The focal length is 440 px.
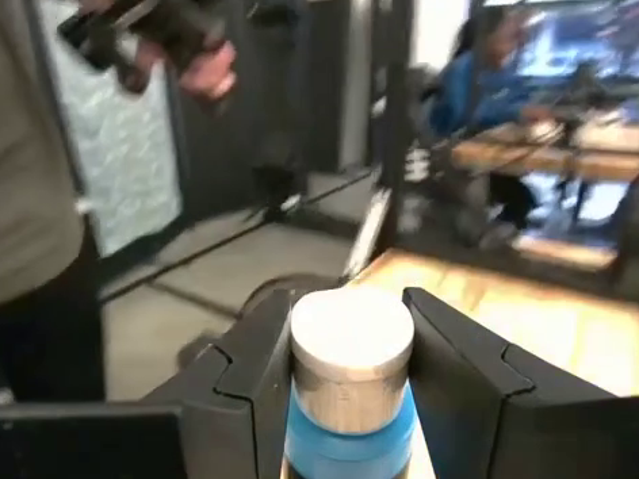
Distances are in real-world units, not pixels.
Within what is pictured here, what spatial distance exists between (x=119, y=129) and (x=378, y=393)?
2450mm

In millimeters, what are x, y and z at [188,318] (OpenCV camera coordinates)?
(-606, 366, 2043)

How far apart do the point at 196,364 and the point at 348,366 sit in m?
0.031

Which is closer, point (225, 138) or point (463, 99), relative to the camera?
point (463, 99)

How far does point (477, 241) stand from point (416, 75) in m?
0.289

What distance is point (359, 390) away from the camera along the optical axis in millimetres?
89

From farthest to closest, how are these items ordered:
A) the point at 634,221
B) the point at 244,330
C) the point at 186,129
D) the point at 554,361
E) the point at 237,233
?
the point at 237,233 → the point at 186,129 → the point at 634,221 → the point at 554,361 → the point at 244,330

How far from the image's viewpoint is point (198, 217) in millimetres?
2978

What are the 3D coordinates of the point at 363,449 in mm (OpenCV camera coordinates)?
(9, 45, 95)

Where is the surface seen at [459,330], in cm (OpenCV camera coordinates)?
(2.5, 1.7, 8.1)

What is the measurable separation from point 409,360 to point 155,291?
236.1 cm

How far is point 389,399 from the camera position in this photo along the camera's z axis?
0.093 m

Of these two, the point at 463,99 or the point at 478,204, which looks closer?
the point at 478,204

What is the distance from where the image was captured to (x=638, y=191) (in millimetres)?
550

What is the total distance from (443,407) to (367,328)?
0.073 ft

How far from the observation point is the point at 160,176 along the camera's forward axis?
256.0 centimetres

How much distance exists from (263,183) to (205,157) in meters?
2.182

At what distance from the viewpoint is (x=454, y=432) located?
0.077 meters

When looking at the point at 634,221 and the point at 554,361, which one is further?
the point at 634,221

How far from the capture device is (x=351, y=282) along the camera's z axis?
2.185 feet

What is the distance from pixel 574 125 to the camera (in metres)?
1.602

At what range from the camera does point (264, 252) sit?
8.881ft

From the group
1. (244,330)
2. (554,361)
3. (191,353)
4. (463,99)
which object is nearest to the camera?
(244,330)
